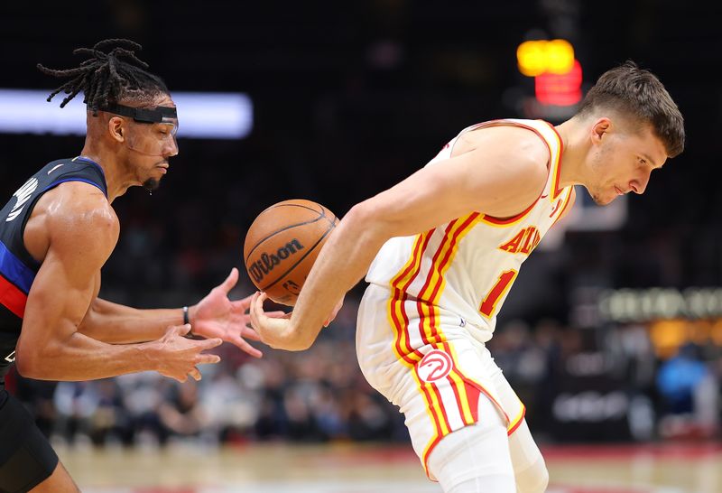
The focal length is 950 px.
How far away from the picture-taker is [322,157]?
21.7m

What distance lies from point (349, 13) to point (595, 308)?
33.7 feet

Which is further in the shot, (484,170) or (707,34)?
(707,34)

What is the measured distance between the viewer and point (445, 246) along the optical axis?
3471 mm

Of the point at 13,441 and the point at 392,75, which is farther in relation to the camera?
the point at 392,75

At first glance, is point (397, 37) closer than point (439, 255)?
No

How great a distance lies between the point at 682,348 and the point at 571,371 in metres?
3.50

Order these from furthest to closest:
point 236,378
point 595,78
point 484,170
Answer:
point 595,78 > point 236,378 > point 484,170

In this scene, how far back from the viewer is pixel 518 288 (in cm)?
2150

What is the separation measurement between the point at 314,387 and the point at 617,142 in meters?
12.0

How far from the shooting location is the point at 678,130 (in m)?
3.42

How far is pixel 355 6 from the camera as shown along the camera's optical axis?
76.0ft

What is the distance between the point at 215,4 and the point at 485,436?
21.4 m

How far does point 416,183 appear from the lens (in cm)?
317

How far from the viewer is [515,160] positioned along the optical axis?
317 centimetres

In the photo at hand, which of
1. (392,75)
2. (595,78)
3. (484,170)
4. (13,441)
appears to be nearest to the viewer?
(484,170)

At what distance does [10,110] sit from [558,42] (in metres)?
12.0

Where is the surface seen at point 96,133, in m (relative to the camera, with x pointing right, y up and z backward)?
(-1.10, 0.47, -3.95)

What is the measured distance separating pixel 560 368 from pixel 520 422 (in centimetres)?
1128

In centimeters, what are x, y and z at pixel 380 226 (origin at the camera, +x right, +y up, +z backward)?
(6, 7, -316)

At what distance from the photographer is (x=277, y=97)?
23.0m

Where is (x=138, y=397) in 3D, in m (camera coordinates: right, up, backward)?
(-3.42, -2.33, -14.66)

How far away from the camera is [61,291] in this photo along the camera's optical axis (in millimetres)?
3510
